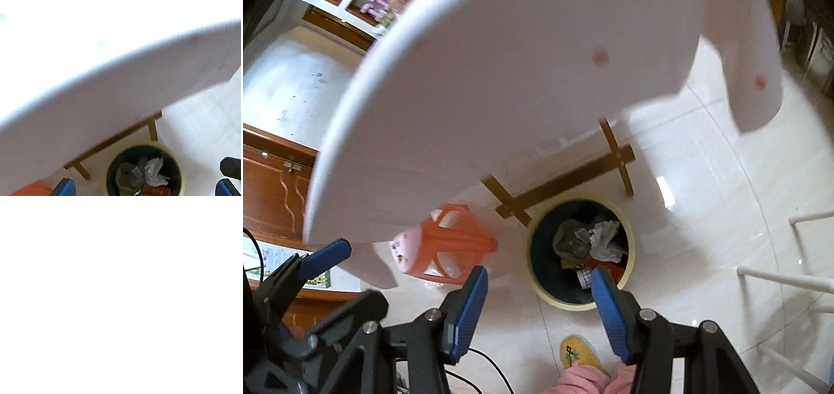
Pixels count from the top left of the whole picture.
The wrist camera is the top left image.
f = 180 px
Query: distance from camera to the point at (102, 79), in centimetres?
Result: 15.4 centimetres
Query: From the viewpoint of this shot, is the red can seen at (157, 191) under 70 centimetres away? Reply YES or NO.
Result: YES
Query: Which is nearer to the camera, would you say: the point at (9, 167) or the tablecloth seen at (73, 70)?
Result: The tablecloth seen at (73, 70)
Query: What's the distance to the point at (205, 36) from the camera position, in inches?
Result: 6.7 inches
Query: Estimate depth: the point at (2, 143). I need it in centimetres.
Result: 14.2 centimetres
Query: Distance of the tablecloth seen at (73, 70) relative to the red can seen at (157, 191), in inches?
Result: 20.6 inches
